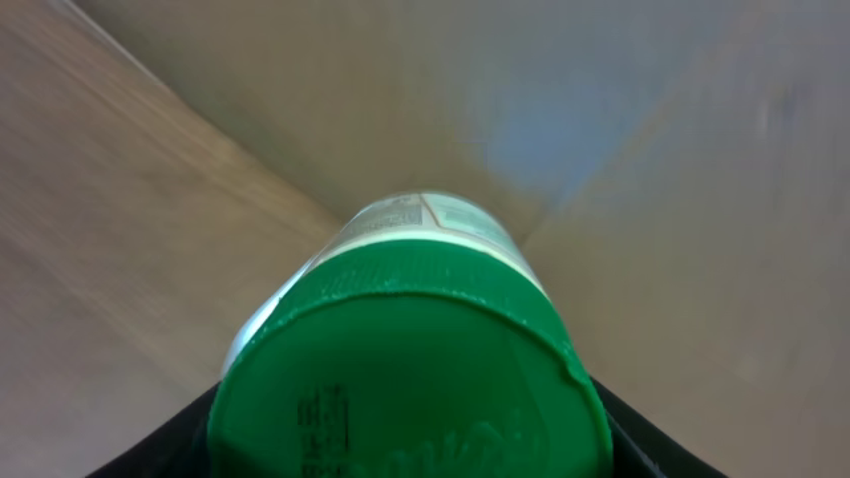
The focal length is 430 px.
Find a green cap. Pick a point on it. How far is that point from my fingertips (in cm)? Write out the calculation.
Where the fingertips would meet: pixel (420, 395), depth ≈ 9.5 cm
Green cap: pixel (405, 376), depth ≈ 6.3 cm
Ahead = object depth - fingertip depth = 6.3 - 9.5 = -3.2 cm
Right of the fingertips ≈ -0.2 cm
Down from the fingertips ≈ -1.4 cm
Straight-line distance = √(ahead² + right² + down²) = √((-3.2)² + (-0.2)² + (-1.4)²) = 3.5 cm
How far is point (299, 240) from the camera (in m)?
0.33
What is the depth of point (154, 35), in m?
0.38
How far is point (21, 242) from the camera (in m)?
0.26
